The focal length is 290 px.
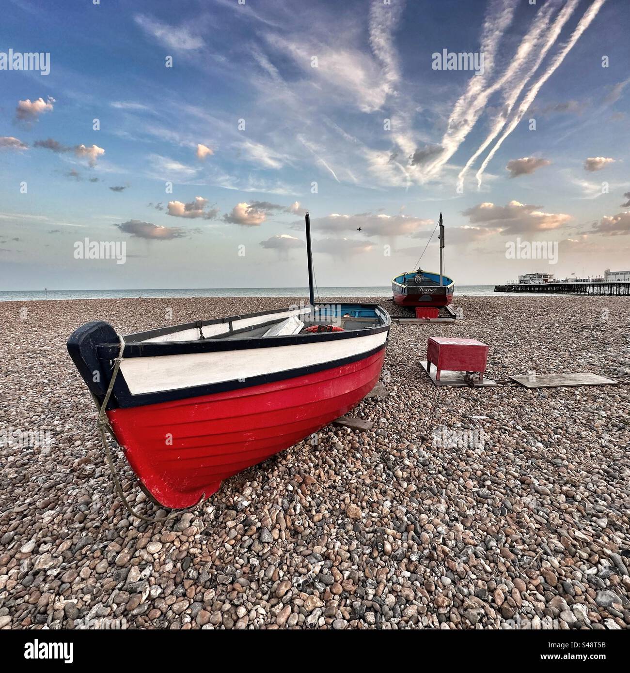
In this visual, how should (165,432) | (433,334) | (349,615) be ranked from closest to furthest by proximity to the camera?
1. (349,615)
2. (165,432)
3. (433,334)

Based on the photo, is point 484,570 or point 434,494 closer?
point 484,570

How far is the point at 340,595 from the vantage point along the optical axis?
2.83m

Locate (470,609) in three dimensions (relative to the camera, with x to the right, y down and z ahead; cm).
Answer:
(141, 248, 266)

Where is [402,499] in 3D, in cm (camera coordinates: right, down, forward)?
(120, 223, 399)

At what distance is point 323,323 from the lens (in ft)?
31.3

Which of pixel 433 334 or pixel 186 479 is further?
pixel 433 334

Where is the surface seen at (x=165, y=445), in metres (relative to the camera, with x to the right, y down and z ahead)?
(-1.69, 1.23, 3.33)

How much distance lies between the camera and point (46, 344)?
14016mm

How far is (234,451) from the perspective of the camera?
3893mm

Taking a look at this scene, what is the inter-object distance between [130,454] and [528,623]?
408 cm

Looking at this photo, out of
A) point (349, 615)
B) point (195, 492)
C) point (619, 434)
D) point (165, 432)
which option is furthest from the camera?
point (619, 434)

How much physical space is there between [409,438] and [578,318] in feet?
67.3

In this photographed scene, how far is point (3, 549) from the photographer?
3355mm

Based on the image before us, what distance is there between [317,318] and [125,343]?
731 cm

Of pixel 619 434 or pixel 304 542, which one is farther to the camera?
pixel 619 434

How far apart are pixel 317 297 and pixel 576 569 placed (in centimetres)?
7239

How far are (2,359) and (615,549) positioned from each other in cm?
1743

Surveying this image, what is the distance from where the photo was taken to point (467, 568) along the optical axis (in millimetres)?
3047

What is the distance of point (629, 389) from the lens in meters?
7.23

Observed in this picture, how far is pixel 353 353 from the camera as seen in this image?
5.38 m

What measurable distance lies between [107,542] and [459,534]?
13.6ft

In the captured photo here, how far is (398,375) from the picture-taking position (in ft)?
29.4
